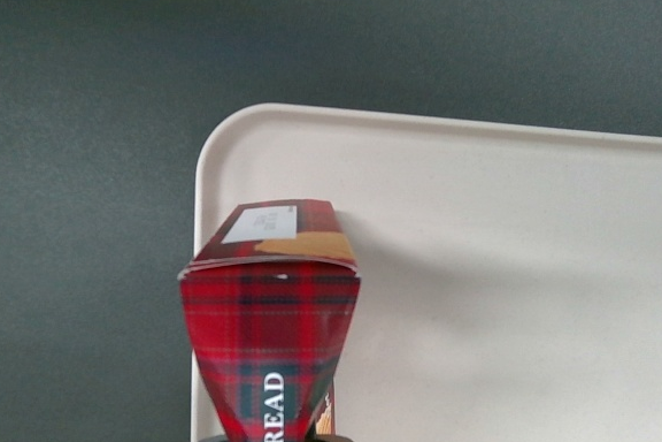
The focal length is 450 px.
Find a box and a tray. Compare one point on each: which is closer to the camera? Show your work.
Box: pixel (269, 289), depth ≈ 11.1 cm
Tray: pixel (509, 355), depth ≈ 23.4 cm
Comparison: 11.1 < 23.4
Closer: box
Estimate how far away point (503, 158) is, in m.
0.22
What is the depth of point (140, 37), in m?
0.20
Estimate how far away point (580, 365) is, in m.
0.24
